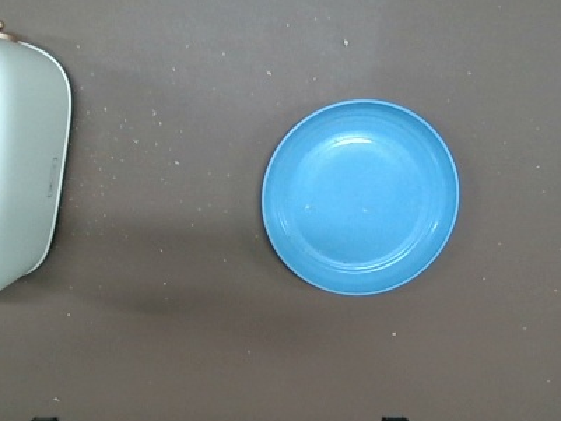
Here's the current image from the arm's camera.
Measured from the camera, the blue plate seen at (363, 197) is 22 in away.
Of the two, the spot at (18, 23) and the toaster seen at (16, 150), the farther is the spot at (18, 23).
Straight-line distance, the spot at (337, 333) to the blue plate seen at (363, 197): 6 in.
Relative to the camera, the spot at (53, 182) sits at a depth of 20 in.
The spot at (140, 308) and the toaster seen at (16, 150) sit about 9 in from each other.
As the crow flies, the spot at (439, 185) to the spot at (105, 242) is 14 in.
